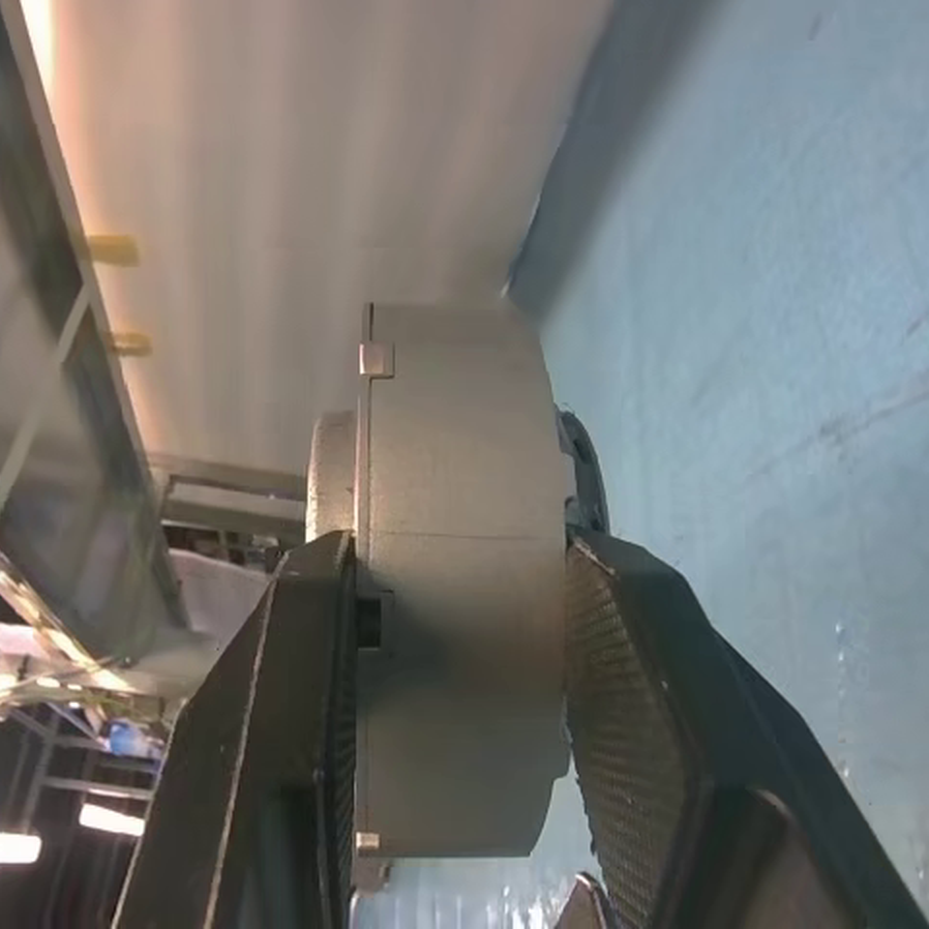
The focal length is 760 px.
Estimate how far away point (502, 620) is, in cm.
8.9
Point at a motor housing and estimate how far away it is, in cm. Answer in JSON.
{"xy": [461, 660], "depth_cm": 8.9}
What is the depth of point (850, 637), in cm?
20.7
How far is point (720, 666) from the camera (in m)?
0.068
